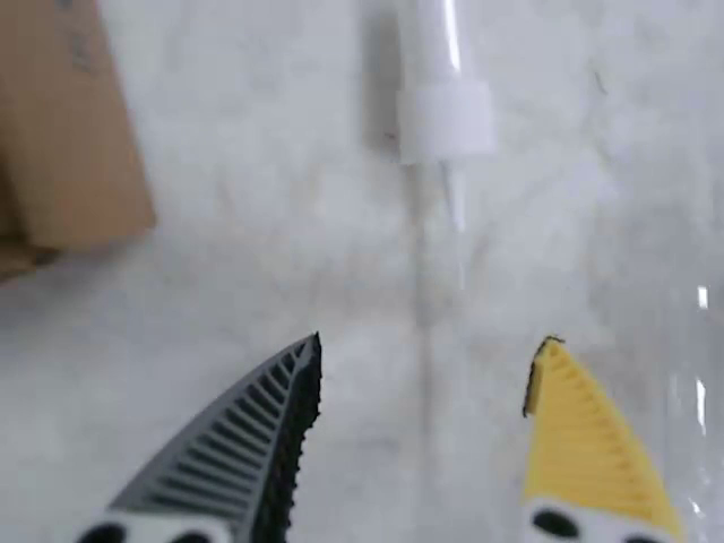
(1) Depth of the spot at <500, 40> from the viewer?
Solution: 158 millimetres
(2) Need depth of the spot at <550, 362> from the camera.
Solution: 117 millimetres
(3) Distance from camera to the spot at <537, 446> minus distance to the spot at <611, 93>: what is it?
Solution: -68 millimetres
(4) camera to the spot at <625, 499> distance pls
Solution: 80 millimetres
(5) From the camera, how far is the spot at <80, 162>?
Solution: 102 millimetres
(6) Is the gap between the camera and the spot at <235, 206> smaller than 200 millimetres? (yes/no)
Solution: yes
